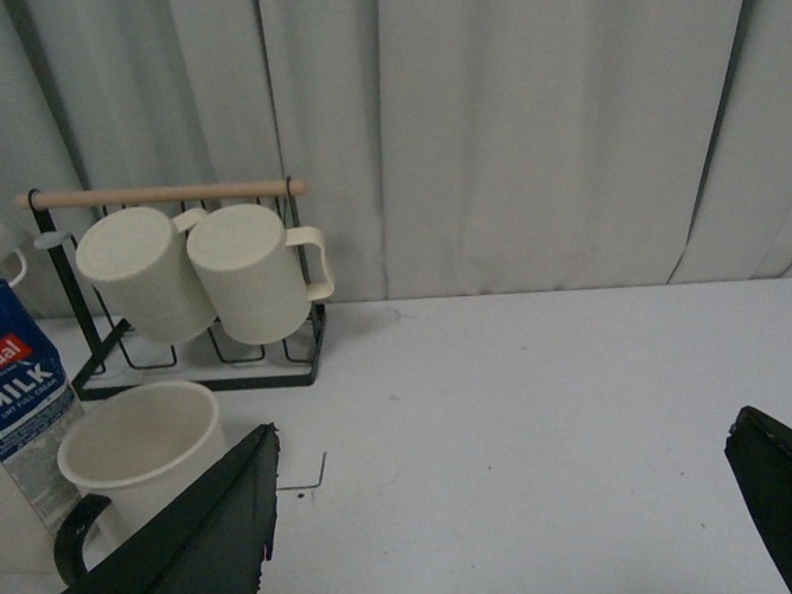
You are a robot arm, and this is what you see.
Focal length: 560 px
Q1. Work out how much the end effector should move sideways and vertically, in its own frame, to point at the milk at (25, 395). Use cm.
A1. left 24.2 cm, down 13.2 cm

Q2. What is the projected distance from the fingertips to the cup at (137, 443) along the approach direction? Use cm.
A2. about 21.0 cm

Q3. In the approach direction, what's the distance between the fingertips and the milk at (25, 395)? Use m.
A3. about 0.167 m

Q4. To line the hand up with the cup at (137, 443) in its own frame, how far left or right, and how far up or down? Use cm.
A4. left 22.0 cm, down 21.0 cm

